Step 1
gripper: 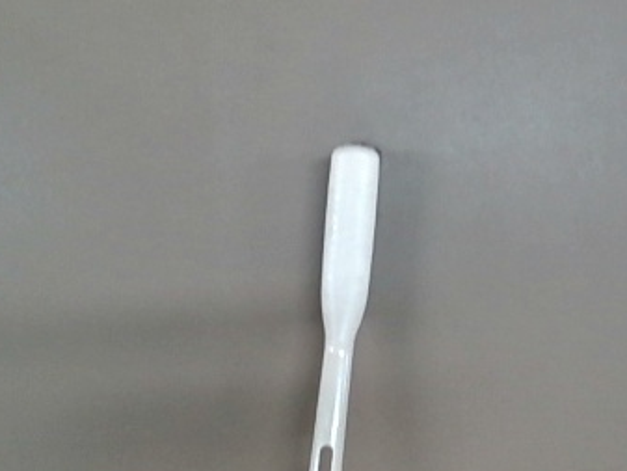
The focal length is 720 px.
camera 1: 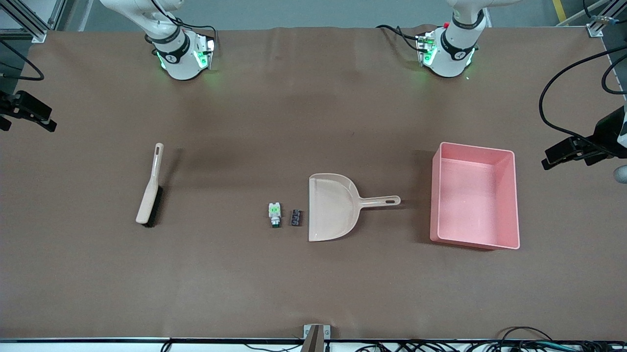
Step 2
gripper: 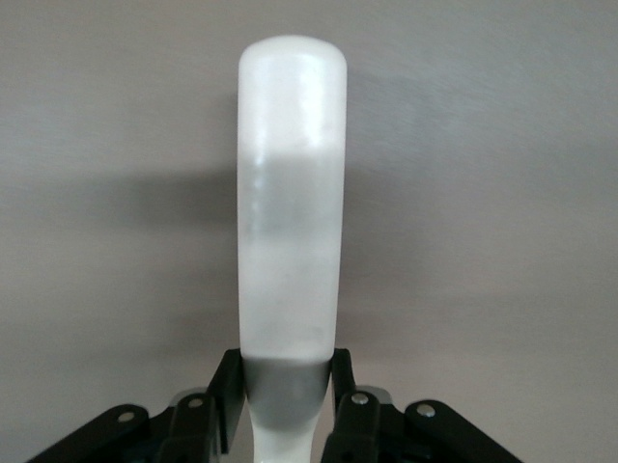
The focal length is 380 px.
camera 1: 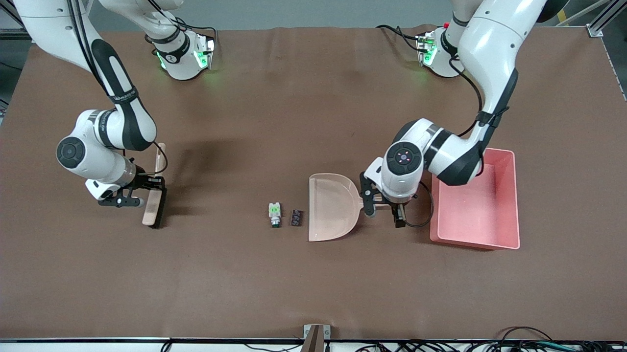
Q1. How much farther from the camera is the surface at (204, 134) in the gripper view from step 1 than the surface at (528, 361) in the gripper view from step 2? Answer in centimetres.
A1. 42 cm

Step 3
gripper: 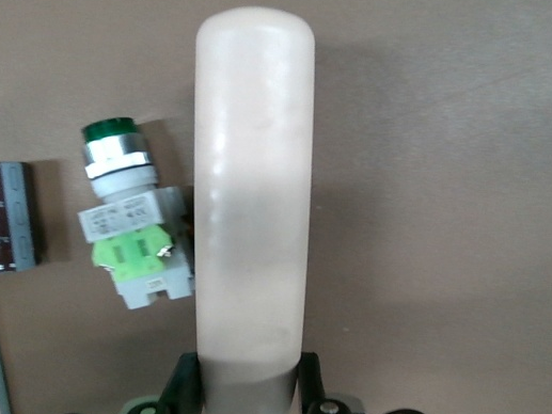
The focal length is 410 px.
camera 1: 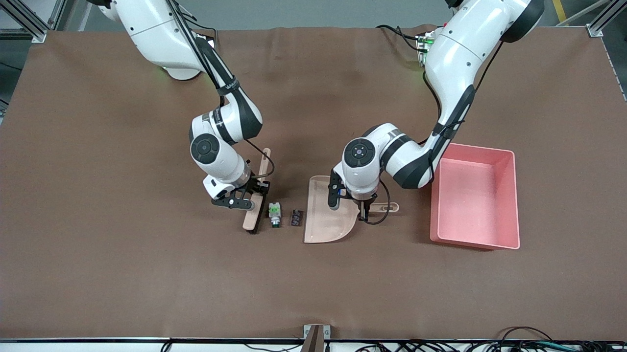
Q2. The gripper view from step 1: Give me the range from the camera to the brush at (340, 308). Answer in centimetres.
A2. 57 cm

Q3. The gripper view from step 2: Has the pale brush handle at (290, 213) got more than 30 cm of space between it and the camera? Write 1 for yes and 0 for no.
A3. 0

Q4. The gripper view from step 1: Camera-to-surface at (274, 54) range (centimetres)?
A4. 62 cm

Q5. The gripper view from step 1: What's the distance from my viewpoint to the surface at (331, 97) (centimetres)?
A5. 62 cm

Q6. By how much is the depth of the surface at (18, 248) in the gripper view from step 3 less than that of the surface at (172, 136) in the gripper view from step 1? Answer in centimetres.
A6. 43 cm

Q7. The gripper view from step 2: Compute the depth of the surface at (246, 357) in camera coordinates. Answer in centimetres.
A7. 14 cm

